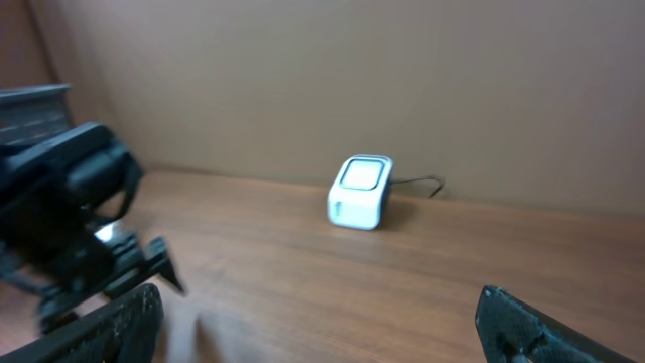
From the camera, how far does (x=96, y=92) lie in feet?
3.181

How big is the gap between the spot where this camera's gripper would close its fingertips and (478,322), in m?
0.047

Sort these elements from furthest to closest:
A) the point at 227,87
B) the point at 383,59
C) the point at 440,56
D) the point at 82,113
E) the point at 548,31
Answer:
1. the point at 82,113
2. the point at 227,87
3. the point at 383,59
4. the point at 440,56
5. the point at 548,31

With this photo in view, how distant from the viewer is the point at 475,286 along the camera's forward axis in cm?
40.6

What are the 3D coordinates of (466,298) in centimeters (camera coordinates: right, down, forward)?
(17.6, 14.2, 39.0)

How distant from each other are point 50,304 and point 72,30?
0.909 m

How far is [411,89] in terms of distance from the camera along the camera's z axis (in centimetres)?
58.7

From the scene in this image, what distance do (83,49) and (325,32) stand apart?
0.749 metres

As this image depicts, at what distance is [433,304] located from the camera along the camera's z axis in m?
0.387

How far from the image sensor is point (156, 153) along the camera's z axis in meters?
0.970

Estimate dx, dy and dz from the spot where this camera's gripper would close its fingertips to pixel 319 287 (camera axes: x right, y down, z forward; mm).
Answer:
(1, 108, 340)

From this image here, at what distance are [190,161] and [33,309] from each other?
0.522 metres

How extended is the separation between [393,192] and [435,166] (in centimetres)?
10.0

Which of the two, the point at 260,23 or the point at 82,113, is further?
the point at 82,113

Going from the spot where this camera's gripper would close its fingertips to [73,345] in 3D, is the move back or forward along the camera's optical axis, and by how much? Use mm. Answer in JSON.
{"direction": "back", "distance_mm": 32}

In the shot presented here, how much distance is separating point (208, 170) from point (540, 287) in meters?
0.784

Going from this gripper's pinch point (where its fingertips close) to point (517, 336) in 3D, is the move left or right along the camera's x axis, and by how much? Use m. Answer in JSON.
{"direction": "right", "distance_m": 0.046}

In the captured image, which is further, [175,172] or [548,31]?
[175,172]

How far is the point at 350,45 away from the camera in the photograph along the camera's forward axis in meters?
0.606

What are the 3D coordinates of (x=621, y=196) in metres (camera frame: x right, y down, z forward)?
(0.471, 0.024, 0.505)

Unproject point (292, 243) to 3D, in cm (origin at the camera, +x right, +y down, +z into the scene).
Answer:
(-4.4, 10.4, 53.9)

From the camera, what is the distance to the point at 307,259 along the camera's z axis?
0.494m

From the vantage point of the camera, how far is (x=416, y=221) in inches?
22.12

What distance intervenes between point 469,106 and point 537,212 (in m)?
0.212

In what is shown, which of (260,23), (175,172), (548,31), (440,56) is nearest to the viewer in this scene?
(548,31)

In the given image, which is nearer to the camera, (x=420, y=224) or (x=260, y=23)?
(x=420, y=224)

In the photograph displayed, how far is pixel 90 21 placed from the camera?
861 millimetres
